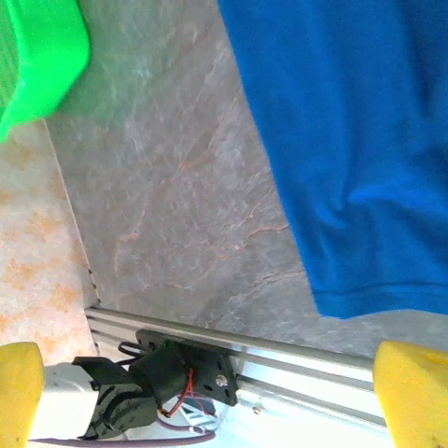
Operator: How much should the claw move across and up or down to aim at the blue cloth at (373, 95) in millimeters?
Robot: Right by 101 millimetres, up by 45 millimetres
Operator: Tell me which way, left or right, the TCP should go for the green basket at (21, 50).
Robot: Left
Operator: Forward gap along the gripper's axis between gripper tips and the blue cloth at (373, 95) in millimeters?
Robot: 162 millimetres
